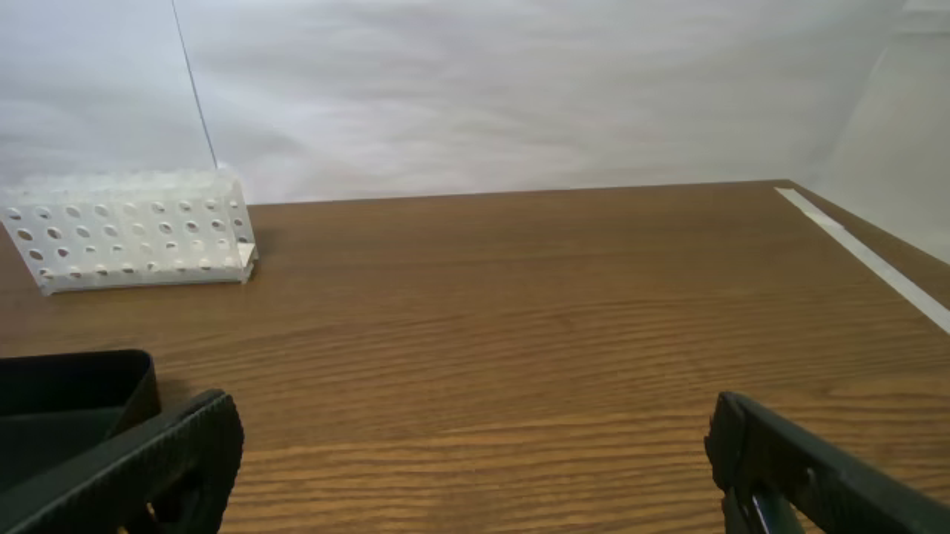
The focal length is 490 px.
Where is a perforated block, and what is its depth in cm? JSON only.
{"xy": [135, 229], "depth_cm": 41.4}
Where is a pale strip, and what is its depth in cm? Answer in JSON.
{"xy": [869, 252], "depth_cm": 52.7}
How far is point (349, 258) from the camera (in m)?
0.498
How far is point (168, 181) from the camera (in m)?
0.425
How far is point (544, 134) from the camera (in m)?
0.613
